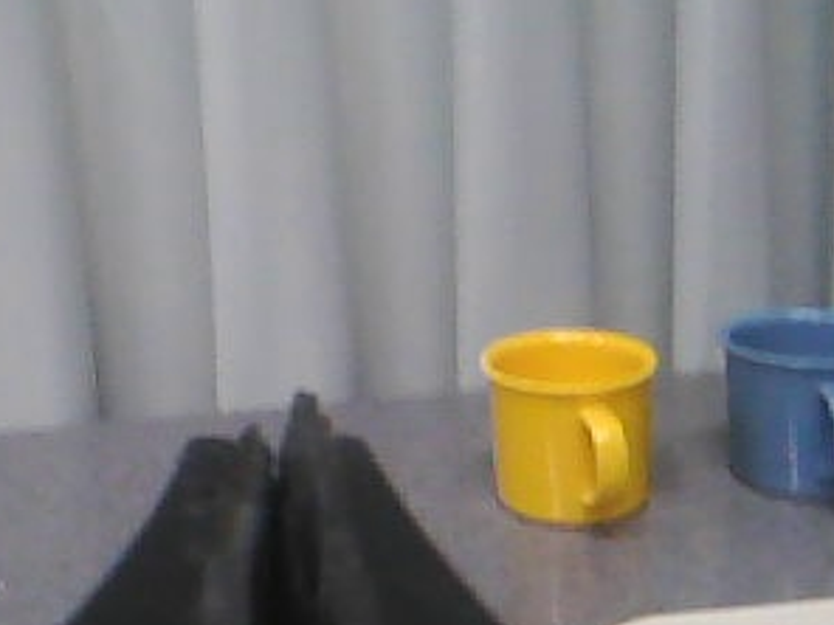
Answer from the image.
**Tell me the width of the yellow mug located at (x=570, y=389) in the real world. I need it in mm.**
About 67 millimetres

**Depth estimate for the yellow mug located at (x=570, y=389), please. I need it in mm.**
About 579 millimetres

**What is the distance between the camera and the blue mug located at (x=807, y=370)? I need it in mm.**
About 589 millimetres

